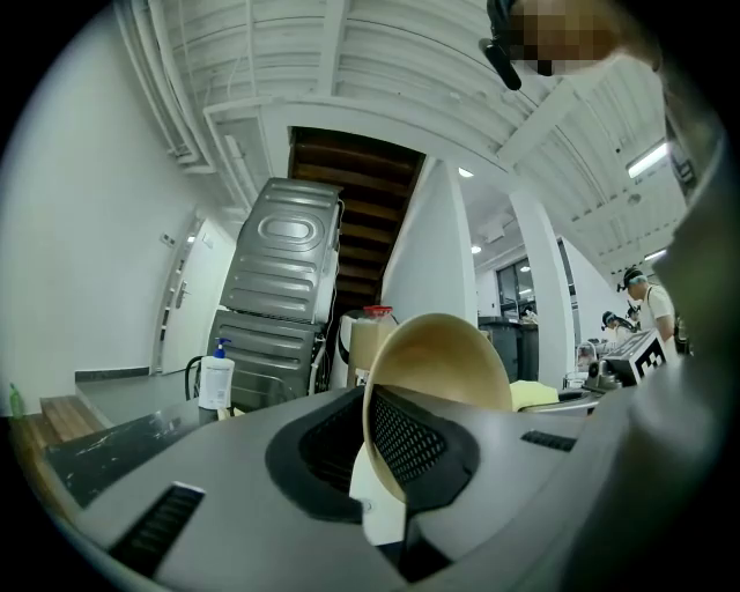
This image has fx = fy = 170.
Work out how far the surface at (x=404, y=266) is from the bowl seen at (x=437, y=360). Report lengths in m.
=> Approximately 1.820 m.
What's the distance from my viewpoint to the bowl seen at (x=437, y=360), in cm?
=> Looks like 13.4 cm.
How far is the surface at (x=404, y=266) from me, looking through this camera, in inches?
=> 74.2 in.
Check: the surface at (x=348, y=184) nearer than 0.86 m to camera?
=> Nope
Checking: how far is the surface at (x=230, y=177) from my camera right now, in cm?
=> 137.5 cm or so.
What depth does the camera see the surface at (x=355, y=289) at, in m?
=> Depth: 2.325 m.
